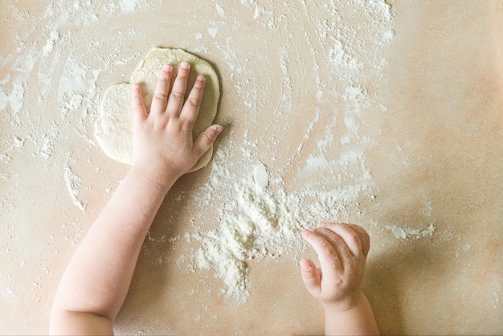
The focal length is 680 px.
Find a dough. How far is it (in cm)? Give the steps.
Location: (148, 79)
Edge pixels: (96, 136), (212, 68)
Apparent size = sqrt((212 - 96)**2 + (136 - 68)**2) = 134 px
Actual size ~ 12.0 cm
Distance = focal length * actual size / apparent size = 680 * 12.0 / 134 = 60.9 cm
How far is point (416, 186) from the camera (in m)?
0.614
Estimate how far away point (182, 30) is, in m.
0.622
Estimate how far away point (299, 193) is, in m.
0.612
